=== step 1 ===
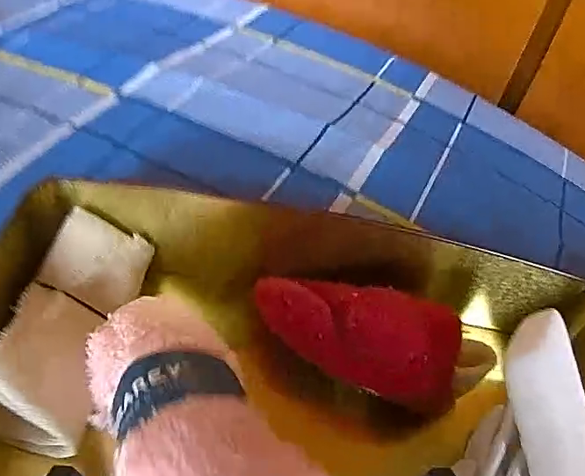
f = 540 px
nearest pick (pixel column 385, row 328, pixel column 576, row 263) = pixel column 385, row 328
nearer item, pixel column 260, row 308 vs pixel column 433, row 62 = pixel column 260, row 308
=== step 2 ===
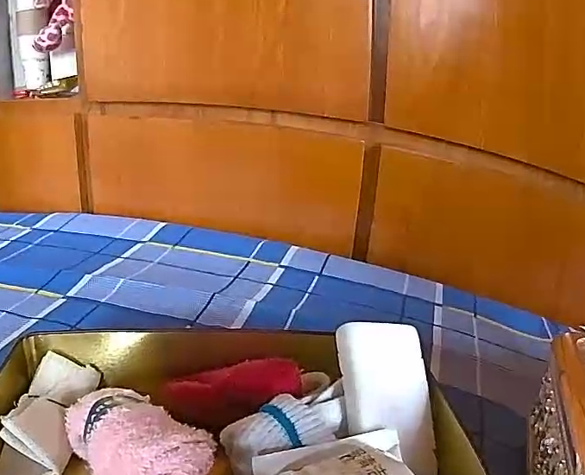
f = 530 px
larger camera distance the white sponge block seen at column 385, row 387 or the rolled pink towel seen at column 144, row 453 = white sponge block
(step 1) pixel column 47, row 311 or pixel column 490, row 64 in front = pixel column 47, row 311
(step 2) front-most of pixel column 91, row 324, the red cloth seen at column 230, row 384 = red cloth seen at column 230, row 384
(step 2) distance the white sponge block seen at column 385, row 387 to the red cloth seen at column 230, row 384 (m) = 0.097
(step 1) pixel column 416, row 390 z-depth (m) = 0.212
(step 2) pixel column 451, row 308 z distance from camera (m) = 0.547
